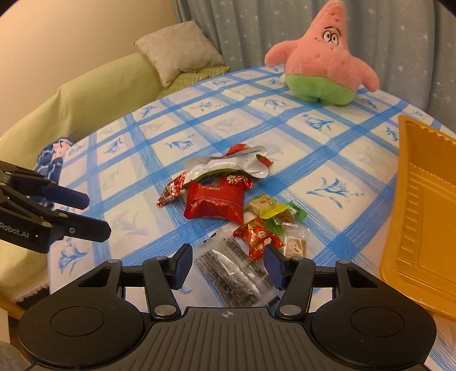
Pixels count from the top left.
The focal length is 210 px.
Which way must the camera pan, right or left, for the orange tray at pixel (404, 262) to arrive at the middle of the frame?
right
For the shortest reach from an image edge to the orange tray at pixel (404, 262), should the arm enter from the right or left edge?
right
